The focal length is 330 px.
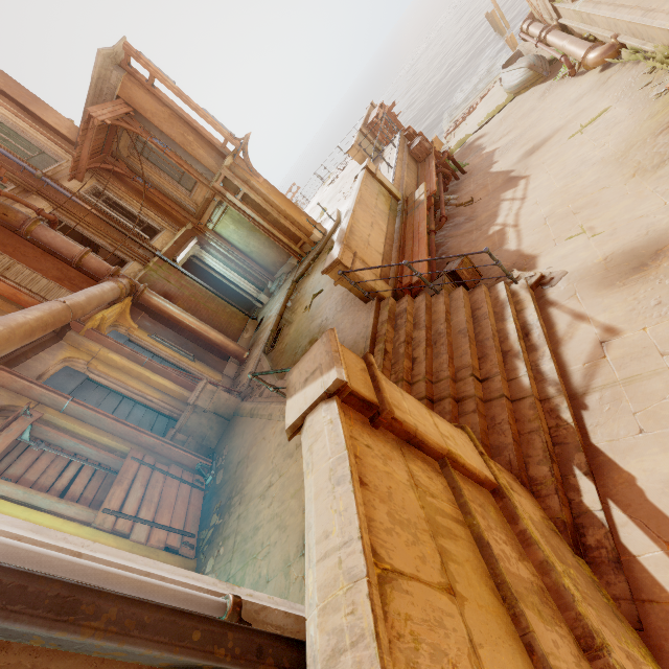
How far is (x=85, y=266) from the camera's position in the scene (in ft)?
33.1

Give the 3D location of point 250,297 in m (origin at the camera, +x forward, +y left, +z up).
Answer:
(15.40, 3.87, 1.71)

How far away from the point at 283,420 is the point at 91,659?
4.21 m

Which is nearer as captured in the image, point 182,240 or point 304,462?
point 304,462

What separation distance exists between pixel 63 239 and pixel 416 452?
11906 mm

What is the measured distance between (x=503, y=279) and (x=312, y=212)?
1810 centimetres

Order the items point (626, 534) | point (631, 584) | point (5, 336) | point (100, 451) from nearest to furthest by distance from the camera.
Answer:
point (631, 584) < point (626, 534) < point (5, 336) < point (100, 451)

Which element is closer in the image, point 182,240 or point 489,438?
point 489,438

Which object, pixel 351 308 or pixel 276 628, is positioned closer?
pixel 276 628

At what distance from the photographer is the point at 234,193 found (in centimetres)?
1309

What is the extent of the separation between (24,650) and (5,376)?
20.0ft

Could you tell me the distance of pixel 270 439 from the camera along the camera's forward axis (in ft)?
17.6

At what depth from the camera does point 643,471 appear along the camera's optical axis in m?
3.34

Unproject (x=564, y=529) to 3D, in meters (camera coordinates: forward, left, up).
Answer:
(3.35, -2.31, -1.95)

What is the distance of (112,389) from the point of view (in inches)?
296

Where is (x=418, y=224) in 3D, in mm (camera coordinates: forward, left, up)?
(8742, -2199, 2882)

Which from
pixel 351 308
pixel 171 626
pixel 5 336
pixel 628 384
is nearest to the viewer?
pixel 171 626

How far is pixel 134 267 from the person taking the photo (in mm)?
12062

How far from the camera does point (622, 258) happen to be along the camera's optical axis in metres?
5.09

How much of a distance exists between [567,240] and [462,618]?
694 cm

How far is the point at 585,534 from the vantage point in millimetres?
3346

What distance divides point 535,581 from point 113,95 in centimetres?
1610

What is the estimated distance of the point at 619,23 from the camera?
9859 mm
